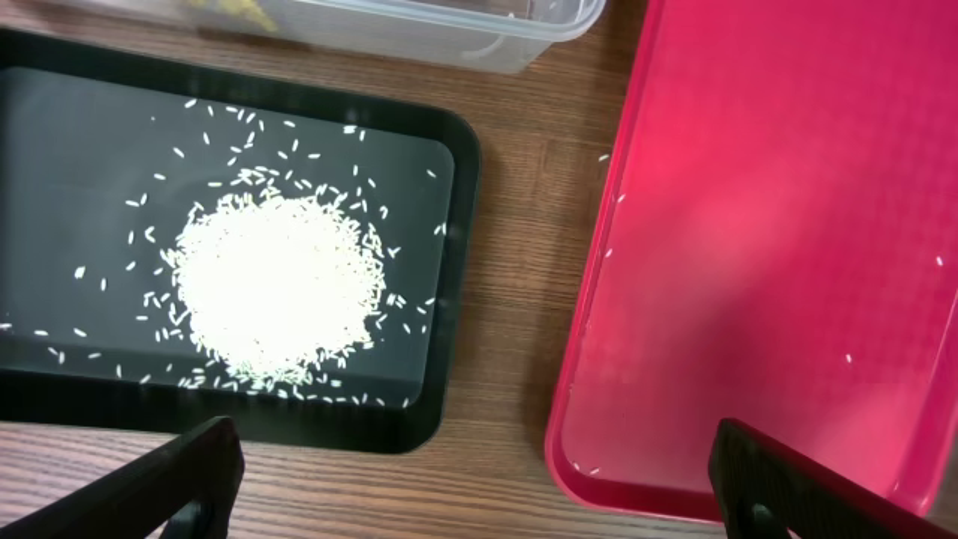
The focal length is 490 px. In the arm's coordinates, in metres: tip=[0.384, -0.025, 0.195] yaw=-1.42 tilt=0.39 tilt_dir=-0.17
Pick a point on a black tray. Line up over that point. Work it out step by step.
Black tray: at (51, 394)
Where the gripper would land: (434, 296)
Gap right in the picture: about -0.213 m
Gap up in the picture: about -0.054 m
Picture right, in the arm's axes = (cos(yaw), sin(yaw)) = (cos(-1.42), sin(-1.42)) = (0.150, -0.989)
Picture up, in the arm's axes = (-sin(yaw), cos(yaw)) = (0.989, 0.150)
Move = gap right * picture right + gap up * picture up = -0.213 * (0.150, -0.989) + (-0.054) * (0.989, 0.150) = (-0.085, 0.203) m
Goal = tip + move = (0.384, -0.025) + (-0.085, 0.203) = (0.299, 0.178) m
Length of the move = sqrt((-0.085)^2 + 0.203^2) = 0.220 m
Lined up to begin with (within 0.02 m)? 0.220 >= 0.02, so no
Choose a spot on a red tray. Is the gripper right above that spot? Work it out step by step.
Red tray: at (770, 283)
Where the gripper would land: (434, 296)
Gap right in the picture: about 0.226 m
Gap up in the picture: about 0.006 m
Picture right, in the arm's axes = (cos(yaw), sin(yaw)) = (cos(-1.42), sin(-1.42)) = (0.150, -0.989)
Picture up, in the arm's axes = (-sin(yaw), cos(yaw)) = (0.989, 0.150)
Move = gap right * picture right + gap up * picture up = 0.226 * (0.150, -0.989) + 0.006 * (0.989, 0.150) = (0.040, -0.223) m
Goal = tip + move = (0.384, -0.025) + (0.040, -0.223) = (0.424, -0.248) m
Length of the move = sqrt(0.040^2 + (-0.223)^2) = 0.227 m
Lined up (within 0.02 m)? 0.227 >= 0.02, so no
